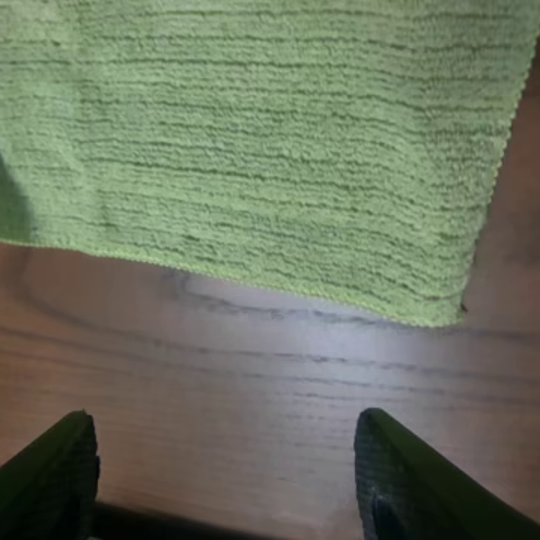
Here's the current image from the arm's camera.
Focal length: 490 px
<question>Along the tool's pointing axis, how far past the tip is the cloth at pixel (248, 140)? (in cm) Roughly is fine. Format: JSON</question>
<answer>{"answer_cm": 10}</answer>
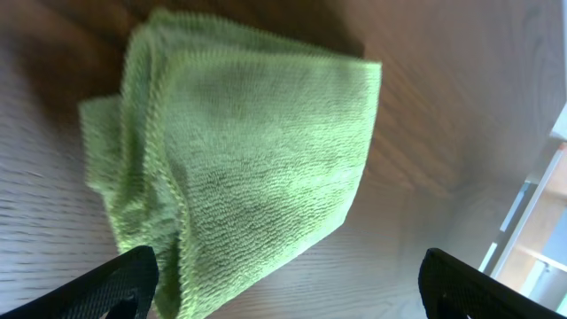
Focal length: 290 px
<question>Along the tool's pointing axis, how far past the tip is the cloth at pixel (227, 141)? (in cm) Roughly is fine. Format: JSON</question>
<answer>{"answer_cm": 3}</answer>
